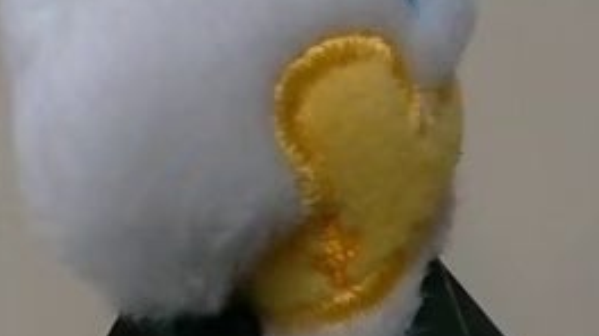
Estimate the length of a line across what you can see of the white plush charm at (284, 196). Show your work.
Physical size ≈ 3.2 cm
Edges: (22, 169), (446, 213)
Apparent size = √((446 - 22)² + (213 - 169)²) = 426 px
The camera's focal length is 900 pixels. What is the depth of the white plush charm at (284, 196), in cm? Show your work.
Depth = focal length × physical size / apparent size = 900 × 3.2 / 426 = 6.8 cm
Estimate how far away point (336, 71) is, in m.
0.065
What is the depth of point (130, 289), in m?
0.067
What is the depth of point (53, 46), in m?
0.065
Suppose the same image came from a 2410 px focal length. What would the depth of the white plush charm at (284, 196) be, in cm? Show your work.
Depth = focal length × physical size / apparent size = 2410 × 3.2 / 426 = 18.1 cm
